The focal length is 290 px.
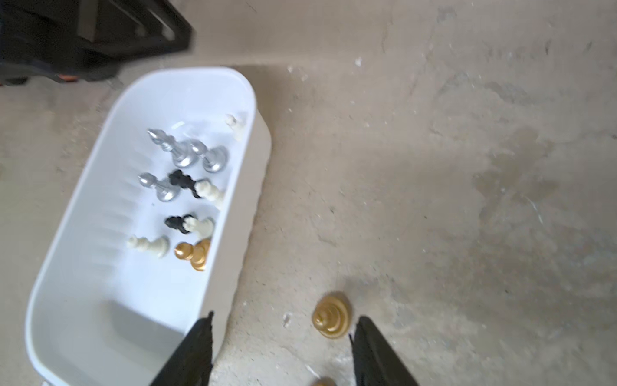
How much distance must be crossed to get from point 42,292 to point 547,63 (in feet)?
1.43

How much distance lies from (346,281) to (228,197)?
106mm

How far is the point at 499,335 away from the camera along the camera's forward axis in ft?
0.65

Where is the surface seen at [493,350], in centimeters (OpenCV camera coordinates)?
(11.0, 8.8, 19.8)

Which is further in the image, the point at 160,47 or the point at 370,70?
the point at 370,70

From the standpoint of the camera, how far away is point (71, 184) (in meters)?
0.35

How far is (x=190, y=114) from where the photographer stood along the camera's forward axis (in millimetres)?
308

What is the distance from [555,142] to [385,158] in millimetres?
113

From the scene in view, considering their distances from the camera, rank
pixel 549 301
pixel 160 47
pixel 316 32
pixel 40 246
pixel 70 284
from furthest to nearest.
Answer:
pixel 40 246 → pixel 316 32 → pixel 70 284 → pixel 549 301 → pixel 160 47

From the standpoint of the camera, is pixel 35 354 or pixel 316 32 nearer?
pixel 35 354

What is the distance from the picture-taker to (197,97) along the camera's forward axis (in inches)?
11.03

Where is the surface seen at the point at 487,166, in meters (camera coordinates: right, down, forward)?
(0.129, -0.020, 0.227)

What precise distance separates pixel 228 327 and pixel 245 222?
8.2 cm

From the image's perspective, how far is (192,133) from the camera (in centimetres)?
31.0

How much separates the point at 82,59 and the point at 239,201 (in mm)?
126

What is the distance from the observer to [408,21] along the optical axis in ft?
0.92

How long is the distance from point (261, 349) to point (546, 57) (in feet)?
0.99

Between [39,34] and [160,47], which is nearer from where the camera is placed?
[39,34]

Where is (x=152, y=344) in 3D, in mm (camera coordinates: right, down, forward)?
(-137, 122, 254)

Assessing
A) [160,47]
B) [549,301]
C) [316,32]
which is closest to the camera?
[160,47]

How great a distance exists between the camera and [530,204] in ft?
0.70

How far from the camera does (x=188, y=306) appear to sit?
0.839 feet

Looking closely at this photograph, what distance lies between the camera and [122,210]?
0.933ft
